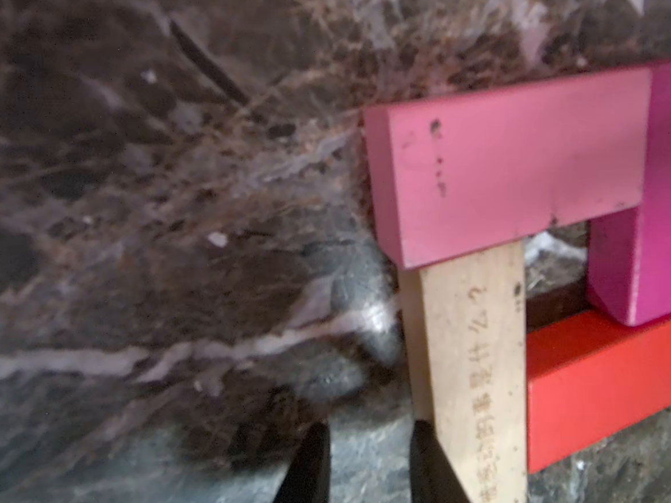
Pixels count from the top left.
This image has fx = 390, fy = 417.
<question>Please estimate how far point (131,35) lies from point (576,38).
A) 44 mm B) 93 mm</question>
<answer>B</answer>
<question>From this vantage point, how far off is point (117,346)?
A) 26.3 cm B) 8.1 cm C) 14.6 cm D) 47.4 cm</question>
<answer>B</answer>
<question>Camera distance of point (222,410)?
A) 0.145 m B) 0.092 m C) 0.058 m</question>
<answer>B</answer>
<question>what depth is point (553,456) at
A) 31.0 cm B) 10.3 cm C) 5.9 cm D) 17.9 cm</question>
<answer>B</answer>
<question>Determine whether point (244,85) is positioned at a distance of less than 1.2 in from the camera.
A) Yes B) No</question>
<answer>B</answer>
